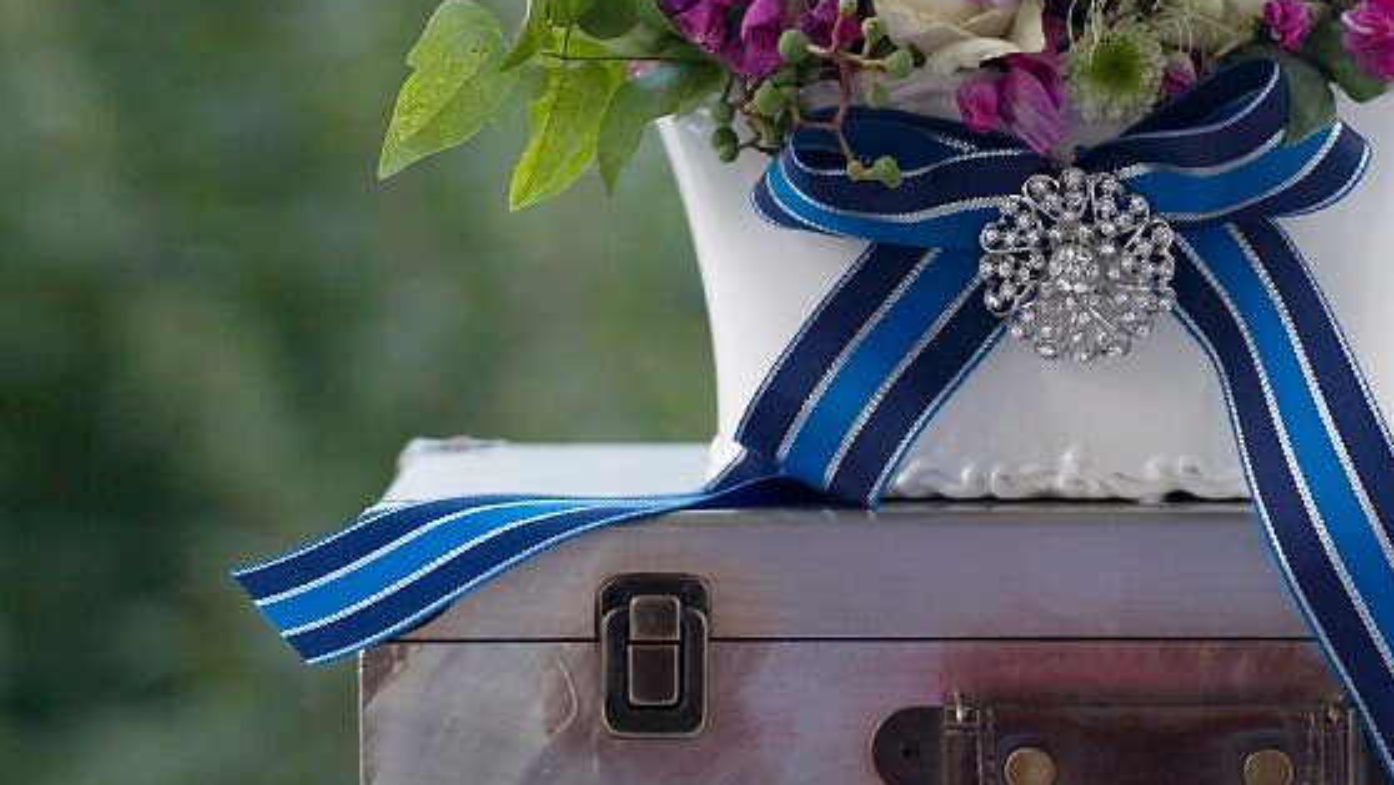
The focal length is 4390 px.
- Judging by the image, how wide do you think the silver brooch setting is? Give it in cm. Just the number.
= 5.0
